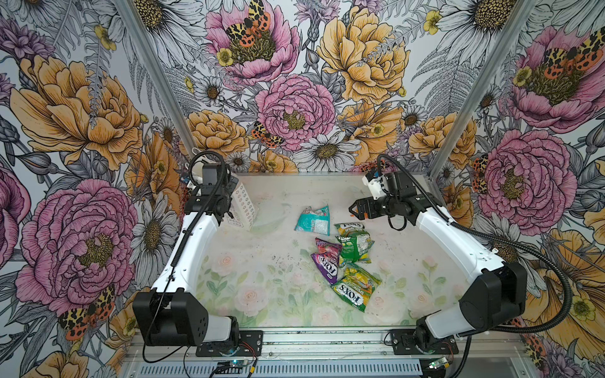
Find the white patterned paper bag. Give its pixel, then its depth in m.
(243, 211), 0.907 m
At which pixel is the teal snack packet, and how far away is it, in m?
(310, 220), 0.991 m
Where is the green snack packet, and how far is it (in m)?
(355, 245), 0.866 m
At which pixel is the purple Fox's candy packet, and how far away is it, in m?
(327, 255), 0.897 m
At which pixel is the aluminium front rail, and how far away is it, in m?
(278, 344), 0.769 m
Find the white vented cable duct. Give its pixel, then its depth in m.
(411, 369), 0.717 m
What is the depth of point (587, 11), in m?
0.580
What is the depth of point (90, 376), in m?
0.617
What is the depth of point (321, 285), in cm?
87.5
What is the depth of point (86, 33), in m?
0.610
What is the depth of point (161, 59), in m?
0.851
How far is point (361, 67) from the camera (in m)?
0.883
